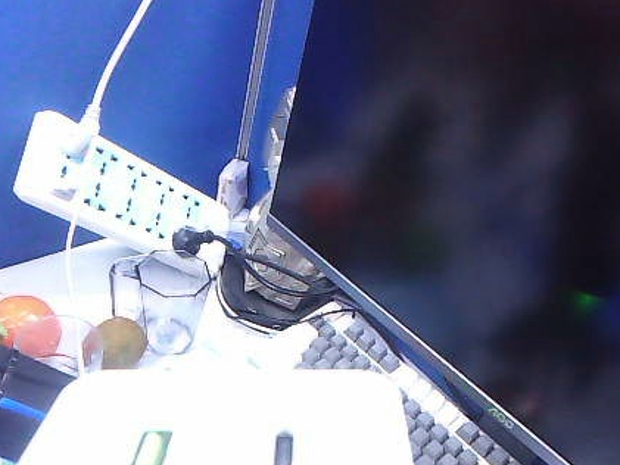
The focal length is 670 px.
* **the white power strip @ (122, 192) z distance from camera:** 77 centimeters
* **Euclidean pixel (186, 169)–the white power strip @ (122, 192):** 18 centimeters
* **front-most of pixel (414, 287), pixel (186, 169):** Pixel (414, 287)
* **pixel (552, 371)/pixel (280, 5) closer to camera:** Pixel (552, 371)
